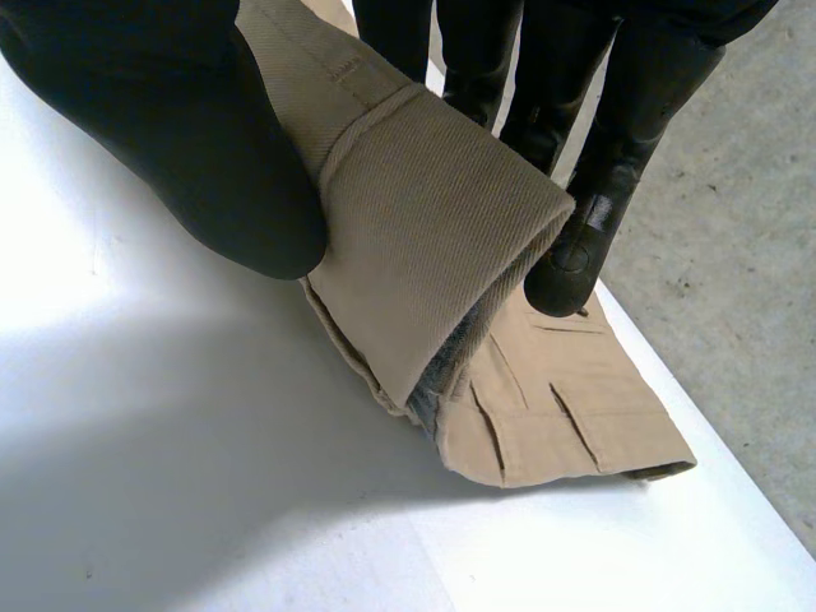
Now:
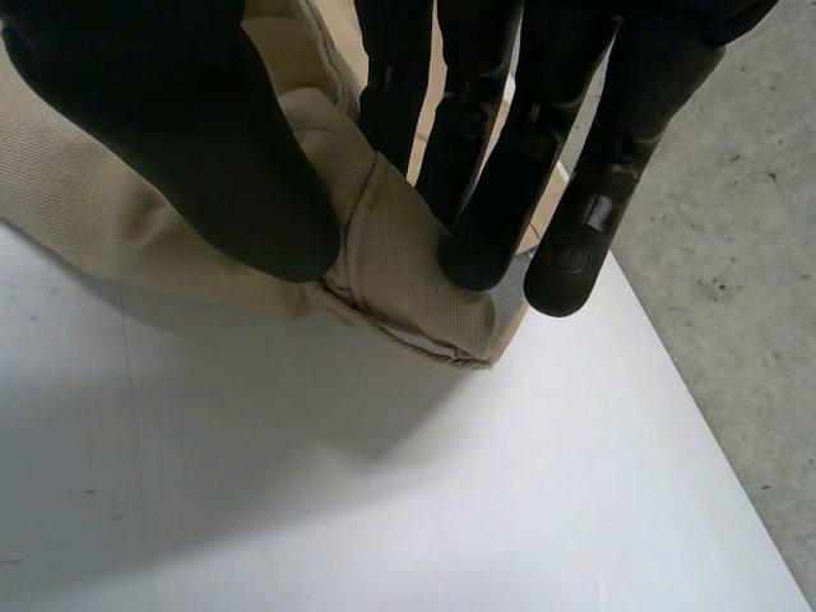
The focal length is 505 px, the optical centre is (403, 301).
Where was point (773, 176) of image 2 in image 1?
[713, 188]
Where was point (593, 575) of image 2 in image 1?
[665, 568]
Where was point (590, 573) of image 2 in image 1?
[663, 566]
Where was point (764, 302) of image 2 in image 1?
[722, 294]
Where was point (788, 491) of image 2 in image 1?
[763, 445]
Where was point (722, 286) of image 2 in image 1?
[686, 284]
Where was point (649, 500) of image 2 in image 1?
[676, 490]
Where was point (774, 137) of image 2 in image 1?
[710, 155]
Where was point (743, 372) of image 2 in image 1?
[715, 354]
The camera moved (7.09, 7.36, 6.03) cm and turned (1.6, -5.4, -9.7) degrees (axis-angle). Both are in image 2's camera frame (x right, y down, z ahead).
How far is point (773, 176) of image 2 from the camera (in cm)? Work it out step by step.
Same point in image 1: (713, 188)
Lens distortion: small
Without the rotation = (713, 188) rotated by (-1.6, 5.4, 9.7) degrees = (796, 257)
Shift in y = 257 - 176 = 81 px
Pixels from centre = 257 - 301 = -44 px
Depth = (focal length × move down - pixels from centre × move ahead) / shift = (505 × 7.36 - (-44) × 6.03) / 81 = (3716.8 - (-265.32)) / 81 = 3982.12 / 81 = 49.2 cm
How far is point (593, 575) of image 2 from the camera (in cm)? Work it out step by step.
Same point in image 1: (665, 568)
Lens distortion: small
Without the rotation = (665, 568) rotated by (-1.6, 5.4, 9.7) degrees = (679, 648)
Shift in x = 679 - 593 = 86 px
Pixels from centre = 679 - 403 = 276 px
Depth = (focal length × move right - pixels from centre × move ahead) / shift = (505 × 7.09 - 276 × 6.03) / 86 = (3580.45 - 1664.28) / 86 = 1916.17 / 86 = 22.3 cm
